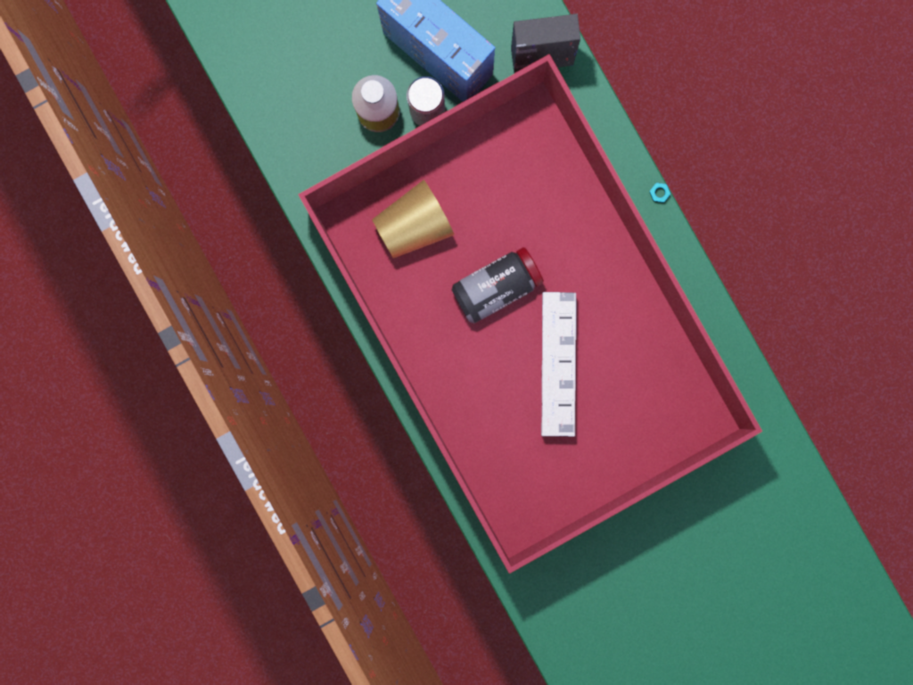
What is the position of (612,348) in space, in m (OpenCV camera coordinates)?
(0.229, 0.009, 2.830)

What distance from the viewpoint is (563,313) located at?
2.797m

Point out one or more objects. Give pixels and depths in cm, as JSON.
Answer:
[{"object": "can", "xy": [425, 100], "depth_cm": 271.5}, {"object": "box", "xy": [558, 364], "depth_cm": 279.4}]

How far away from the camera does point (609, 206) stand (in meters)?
2.839

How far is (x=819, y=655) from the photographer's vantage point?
281.3 cm

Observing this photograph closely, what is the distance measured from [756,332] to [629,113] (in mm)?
465

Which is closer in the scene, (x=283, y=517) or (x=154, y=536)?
(x=283, y=517)

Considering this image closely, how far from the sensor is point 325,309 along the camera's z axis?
11.627 feet

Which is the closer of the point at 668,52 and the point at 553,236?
the point at 553,236

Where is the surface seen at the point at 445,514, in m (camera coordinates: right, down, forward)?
(-0.020, 0.314, 3.527)

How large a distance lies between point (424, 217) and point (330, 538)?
21.95 inches

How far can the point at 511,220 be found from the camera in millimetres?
2839

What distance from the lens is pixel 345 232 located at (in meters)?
2.840

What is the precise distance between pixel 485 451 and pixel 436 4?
2.144 ft

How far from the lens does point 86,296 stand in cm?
354.9

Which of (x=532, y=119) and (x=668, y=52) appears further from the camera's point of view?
(x=668, y=52)

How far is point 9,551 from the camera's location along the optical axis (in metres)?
3.531

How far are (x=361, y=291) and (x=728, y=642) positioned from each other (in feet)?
2.441
